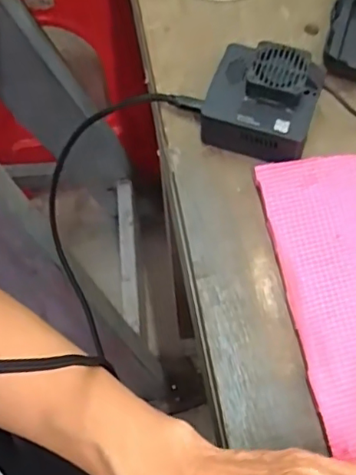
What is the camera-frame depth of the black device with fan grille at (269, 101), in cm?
40.6
